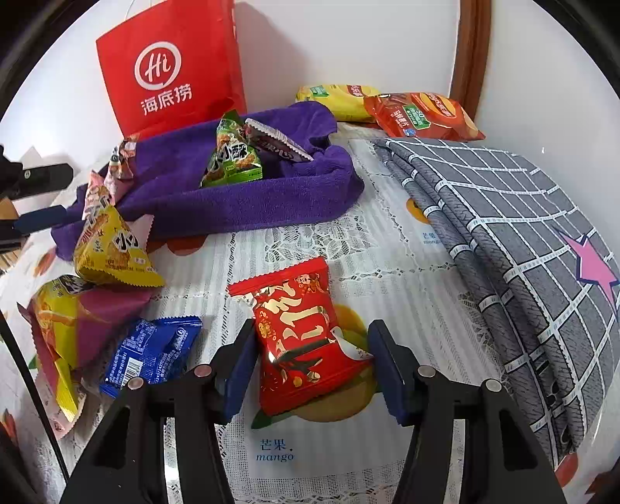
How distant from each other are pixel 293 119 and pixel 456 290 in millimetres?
273

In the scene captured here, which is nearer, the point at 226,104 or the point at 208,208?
the point at 208,208

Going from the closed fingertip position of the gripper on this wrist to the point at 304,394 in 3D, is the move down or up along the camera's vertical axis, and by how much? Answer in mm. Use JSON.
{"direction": "down", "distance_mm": 19}

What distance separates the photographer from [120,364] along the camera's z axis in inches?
3.57

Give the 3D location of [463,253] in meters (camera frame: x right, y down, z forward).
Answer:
(0.099, -0.007, 0.137)

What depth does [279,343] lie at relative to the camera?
0.315 feet

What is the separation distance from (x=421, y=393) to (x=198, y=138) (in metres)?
0.369

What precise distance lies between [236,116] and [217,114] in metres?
0.161

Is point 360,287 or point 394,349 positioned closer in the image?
point 394,349

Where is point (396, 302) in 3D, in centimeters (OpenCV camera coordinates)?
(4.7, 2.2, 13.2)

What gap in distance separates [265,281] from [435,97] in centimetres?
38.2

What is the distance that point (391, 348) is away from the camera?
0.087 metres

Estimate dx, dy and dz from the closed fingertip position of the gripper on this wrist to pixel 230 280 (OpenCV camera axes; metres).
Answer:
(-0.054, -0.026, 0.014)

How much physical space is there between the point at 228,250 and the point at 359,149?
0.198m

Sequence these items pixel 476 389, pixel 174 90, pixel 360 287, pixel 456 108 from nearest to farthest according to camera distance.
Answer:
pixel 476 389 < pixel 360 287 < pixel 174 90 < pixel 456 108

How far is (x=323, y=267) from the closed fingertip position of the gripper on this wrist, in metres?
0.035

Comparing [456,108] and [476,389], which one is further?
[456,108]

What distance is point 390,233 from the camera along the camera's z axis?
16.7 cm

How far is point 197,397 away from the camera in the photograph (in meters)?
0.059

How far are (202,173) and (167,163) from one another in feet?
0.298

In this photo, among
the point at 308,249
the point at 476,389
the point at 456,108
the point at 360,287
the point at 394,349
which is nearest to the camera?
the point at 476,389

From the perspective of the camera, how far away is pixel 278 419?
0.300 ft

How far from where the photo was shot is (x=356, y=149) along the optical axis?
0.259 metres

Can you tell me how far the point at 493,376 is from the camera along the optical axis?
95 mm

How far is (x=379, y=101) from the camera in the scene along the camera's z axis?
273 millimetres

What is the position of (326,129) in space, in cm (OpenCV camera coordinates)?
(1.2, -13.8, 21.6)

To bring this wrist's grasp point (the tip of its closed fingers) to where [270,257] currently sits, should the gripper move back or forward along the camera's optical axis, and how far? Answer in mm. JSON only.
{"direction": "forward", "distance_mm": 26}
